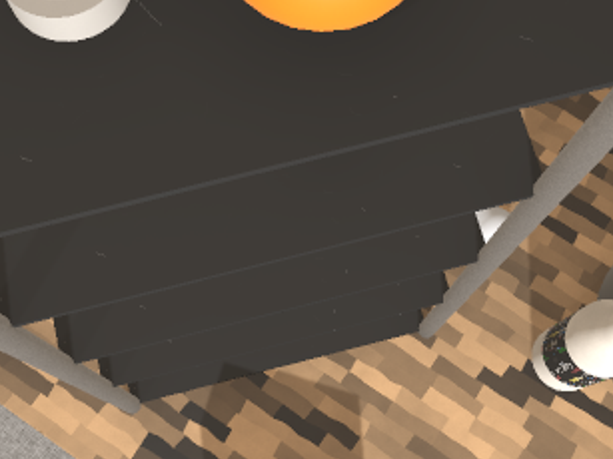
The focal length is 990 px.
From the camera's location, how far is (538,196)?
497 millimetres

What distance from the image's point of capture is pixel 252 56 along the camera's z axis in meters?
0.356

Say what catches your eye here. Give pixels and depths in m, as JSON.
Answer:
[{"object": "bottle", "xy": [600, 342], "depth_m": 0.773}]

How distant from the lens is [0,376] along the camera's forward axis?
0.920m

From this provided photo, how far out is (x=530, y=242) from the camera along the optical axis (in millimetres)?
963
